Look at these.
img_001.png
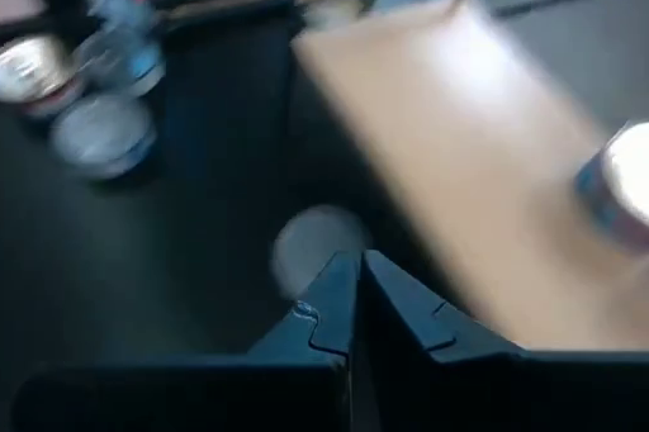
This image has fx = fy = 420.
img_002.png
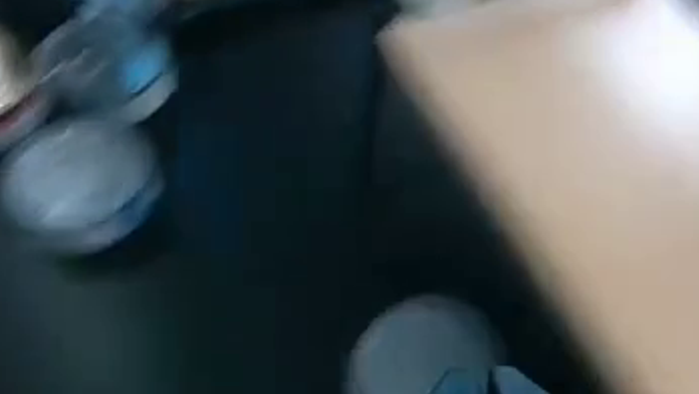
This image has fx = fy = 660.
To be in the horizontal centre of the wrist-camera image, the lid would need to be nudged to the right.
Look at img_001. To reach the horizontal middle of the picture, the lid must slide right.
